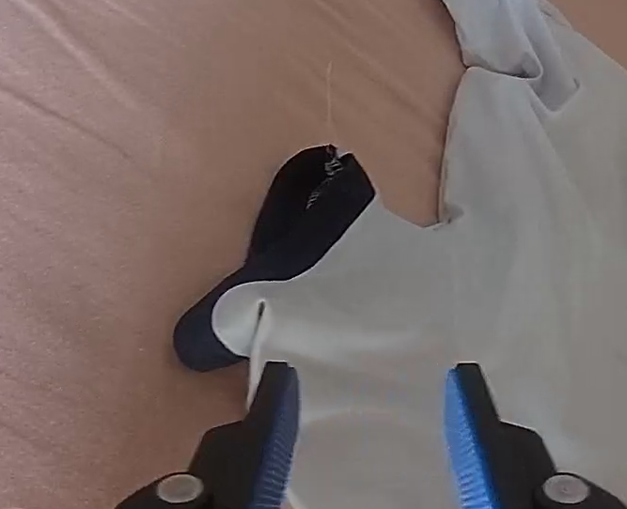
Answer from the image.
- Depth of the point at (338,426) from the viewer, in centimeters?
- 16.4 centimeters
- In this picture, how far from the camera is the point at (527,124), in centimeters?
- 24.5 centimeters
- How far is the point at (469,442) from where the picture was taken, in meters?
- 0.094 meters
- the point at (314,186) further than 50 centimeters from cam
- Nope
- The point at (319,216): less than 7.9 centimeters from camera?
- Nope
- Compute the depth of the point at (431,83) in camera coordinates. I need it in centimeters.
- 28.5 centimeters
